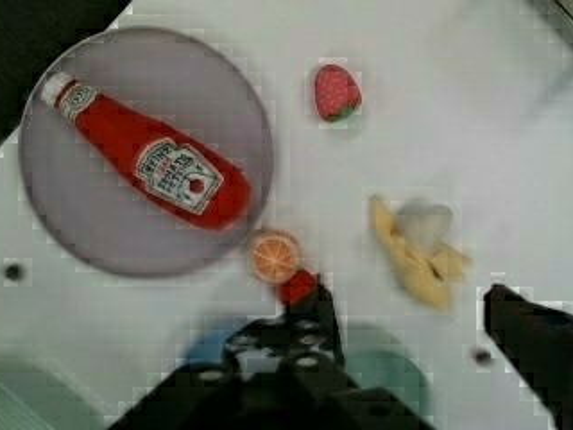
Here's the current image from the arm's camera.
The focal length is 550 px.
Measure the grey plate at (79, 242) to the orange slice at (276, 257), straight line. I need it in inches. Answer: ~7.8 in.
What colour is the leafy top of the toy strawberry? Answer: Green
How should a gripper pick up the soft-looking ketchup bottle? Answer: Grasp gently around its middle
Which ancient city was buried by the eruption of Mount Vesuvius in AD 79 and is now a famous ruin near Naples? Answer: The city was Pompeii.
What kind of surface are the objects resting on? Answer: They are resting on a plain white surface, such as a tabletop.
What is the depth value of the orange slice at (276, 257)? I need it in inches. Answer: ~21.4 in.
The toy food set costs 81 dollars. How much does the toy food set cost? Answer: 81 dollars
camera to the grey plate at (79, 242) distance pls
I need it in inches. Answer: ~22.1 in.
